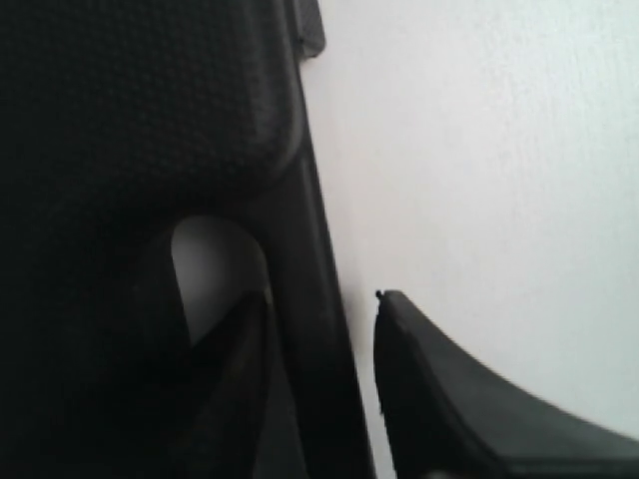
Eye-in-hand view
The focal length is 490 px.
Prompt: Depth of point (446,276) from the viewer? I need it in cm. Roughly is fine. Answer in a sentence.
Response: From the viewpoint of this photo, point (446,276) is 13 cm away.

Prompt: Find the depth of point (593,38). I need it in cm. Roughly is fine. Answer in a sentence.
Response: Point (593,38) has a depth from the camera of 13 cm.

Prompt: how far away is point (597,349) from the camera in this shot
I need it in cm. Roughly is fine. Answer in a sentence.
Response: Point (597,349) sits 14 cm from the camera.

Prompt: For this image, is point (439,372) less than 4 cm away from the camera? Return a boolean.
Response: false

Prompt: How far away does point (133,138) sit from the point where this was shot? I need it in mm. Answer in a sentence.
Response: Along the camera's viewing axis, point (133,138) is 78 mm out.

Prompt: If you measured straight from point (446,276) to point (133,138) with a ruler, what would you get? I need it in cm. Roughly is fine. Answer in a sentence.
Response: The direct distance between point (446,276) and point (133,138) works out to 9 cm.

